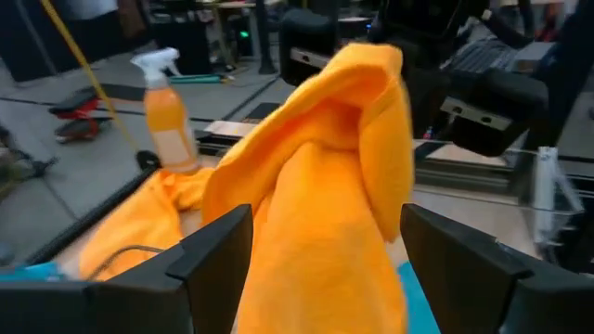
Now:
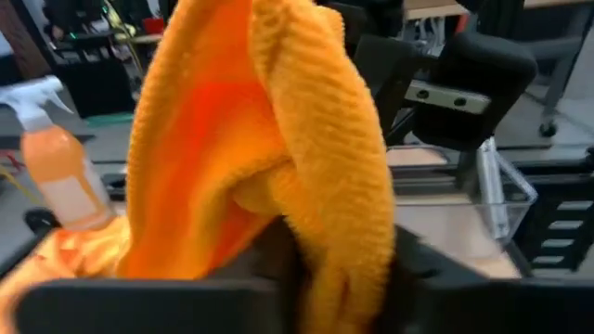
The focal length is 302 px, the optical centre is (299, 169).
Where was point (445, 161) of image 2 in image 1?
[504, 164]
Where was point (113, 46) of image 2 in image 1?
[199, 9]
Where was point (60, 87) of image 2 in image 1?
[176, 57]
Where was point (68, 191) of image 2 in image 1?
[171, 140]
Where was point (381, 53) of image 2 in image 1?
[434, 79]
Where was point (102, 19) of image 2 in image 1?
out of view
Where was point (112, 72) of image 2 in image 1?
[196, 34]
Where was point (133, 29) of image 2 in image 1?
out of view
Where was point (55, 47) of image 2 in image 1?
[149, 7]
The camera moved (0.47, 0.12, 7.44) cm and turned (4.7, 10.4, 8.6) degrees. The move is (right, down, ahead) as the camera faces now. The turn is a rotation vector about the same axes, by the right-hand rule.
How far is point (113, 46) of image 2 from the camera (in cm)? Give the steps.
Match in image 1: (199, 9)
Lens distortion: small
Corrected for the turn = (199, 9) rotated by (-4.7, -10.4, -8.6) degrees = (116, 49)
Shift in x = 116 - 113 = 3 px, too small to triangulate
Estimated depth ≈ 387.3 cm
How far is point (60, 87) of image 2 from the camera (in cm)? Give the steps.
Match in image 1: (176, 57)
Lens distortion: small
Corrected for the turn = (176, 57) rotated by (-4.7, -10.4, -8.6) degrees = (95, 100)
Shift in x = 95 - 60 = 35 px
Pixels from centre = 95 - 299 = -204 px
Depth = (focal length · move right - pixels from centre · move ahead) / shift = (302 · 0.47 - (-204) · 7.44) / 35 = (141.94 - (-1517.76)) / 35 = 1659.7 / 35 = 47.4 cm
